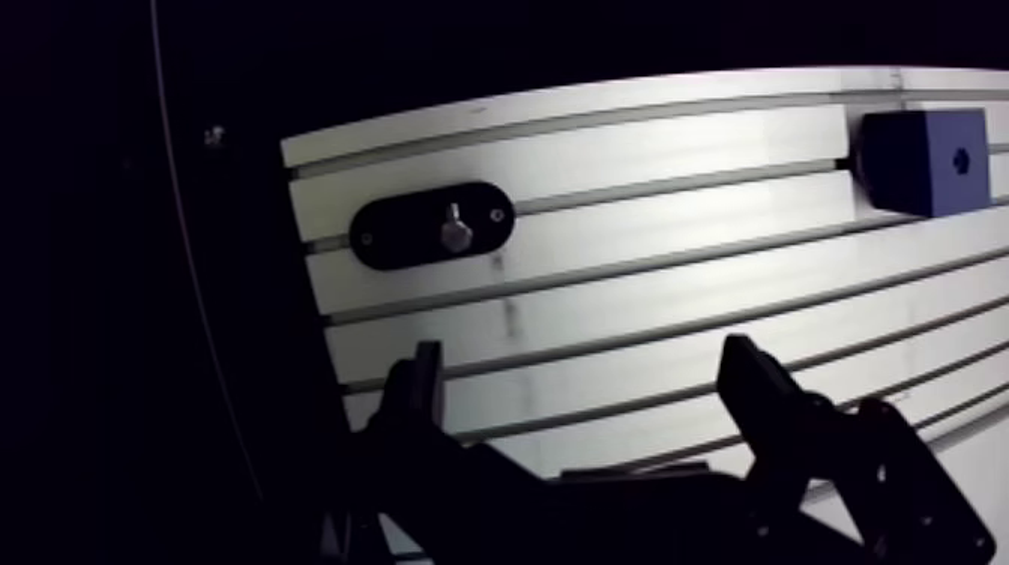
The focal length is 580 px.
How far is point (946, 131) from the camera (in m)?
0.29
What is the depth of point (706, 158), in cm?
36.1
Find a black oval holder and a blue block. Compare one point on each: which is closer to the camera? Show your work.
Black oval holder: pixel (433, 226), depth ≈ 35.0 cm
Blue block: pixel (924, 161), depth ≈ 30.1 cm
Compare the depths: 30.1 < 35.0
Closer to the camera: blue block
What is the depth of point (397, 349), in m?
0.38
